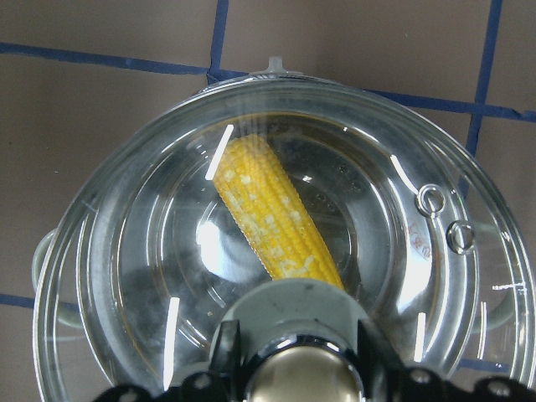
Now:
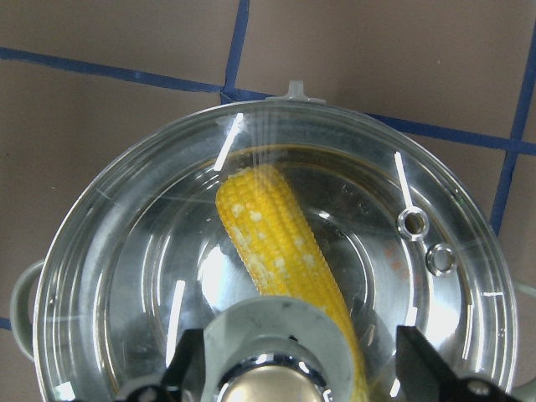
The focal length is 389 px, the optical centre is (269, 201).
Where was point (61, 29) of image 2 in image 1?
[53, 22]
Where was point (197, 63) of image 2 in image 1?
[183, 47]
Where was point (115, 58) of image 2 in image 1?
[106, 47]
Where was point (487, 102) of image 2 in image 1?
[452, 70]
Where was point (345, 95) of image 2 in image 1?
[322, 70]
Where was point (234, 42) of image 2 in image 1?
[216, 26]
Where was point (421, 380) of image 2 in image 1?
on the gripper
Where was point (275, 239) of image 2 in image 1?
[264, 200]
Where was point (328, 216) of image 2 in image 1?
[310, 178]
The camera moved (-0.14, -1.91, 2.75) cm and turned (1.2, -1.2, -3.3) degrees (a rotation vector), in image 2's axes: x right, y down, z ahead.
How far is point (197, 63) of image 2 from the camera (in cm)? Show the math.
In image 1: (183, 47)
Lens distortion: small
Corrected for the turn = (183, 47) rotated by (-1.2, 1.2, 3.3) degrees = (201, 53)
Disparity in y = 53 − 63 = -10 px
Pixels from centre = 53 − 201 = -148 px
Depth = (focal length × move down − pixels from centre × move ahead) ÷ disparity = (389 × (-1.91) − (-148) × 2.75) ÷ (-10) = (-742.99 − (-407)) ÷ (-10) = -335.99 ÷ (-10) = 33.6 cm
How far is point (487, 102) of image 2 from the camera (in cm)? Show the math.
In image 1: (452, 70)
Lens distortion: small
Corrected for the turn = (452, 70) rotated by (-1.2, 1.2, 3.3) degrees = (468, 89)
Disparity in x = 468 − 487 = -19 px
Pixels from centre = 468 − 269 = 199 px
Depth = (focal length × move right − pixels from centre × move ahead) ÷ disparity = (389 × (-0.14) − 199 × 2.75) ÷ (-19) = (-54.46 − 547.25) ÷ (-19) = -601.71 ÷ (-19) = 31.7 cm
